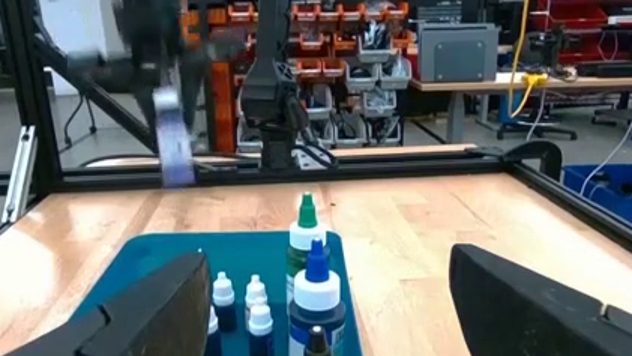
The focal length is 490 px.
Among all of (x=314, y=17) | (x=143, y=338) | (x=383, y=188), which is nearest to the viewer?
(x=143, y=338)

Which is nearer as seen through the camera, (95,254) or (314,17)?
(95,254)

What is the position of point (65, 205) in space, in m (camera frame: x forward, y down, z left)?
(0.698, 0.040, 0.373)

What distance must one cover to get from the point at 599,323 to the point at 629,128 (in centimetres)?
400.7

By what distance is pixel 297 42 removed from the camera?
219.7 cm

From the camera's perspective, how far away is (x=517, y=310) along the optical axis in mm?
83

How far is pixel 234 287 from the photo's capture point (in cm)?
42.8

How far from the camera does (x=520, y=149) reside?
2.634 ft

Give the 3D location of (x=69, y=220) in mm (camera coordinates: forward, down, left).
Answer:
(640, 57, 336)

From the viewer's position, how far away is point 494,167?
2.654ft

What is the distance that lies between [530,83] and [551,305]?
241.4 centimetres

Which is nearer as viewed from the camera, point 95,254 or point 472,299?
point 472,299

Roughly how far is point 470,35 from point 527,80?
333 mm

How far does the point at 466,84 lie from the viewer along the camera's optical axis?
2207mm

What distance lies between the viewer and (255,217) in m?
0.646

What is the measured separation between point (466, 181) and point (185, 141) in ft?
1.492

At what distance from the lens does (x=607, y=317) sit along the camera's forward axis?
73 millimetres

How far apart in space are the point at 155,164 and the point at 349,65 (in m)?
1.597

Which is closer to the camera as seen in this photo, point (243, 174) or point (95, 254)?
point (95, 254)

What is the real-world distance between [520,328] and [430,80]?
227.6 centimetres

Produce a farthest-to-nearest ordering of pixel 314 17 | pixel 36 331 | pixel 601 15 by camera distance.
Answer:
pixel 601 15 > pixel 314 17 > pixel 36 331

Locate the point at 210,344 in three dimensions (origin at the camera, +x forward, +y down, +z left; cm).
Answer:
(36.7, 12.8, 8.1)

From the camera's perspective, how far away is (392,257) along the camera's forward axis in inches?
20.90
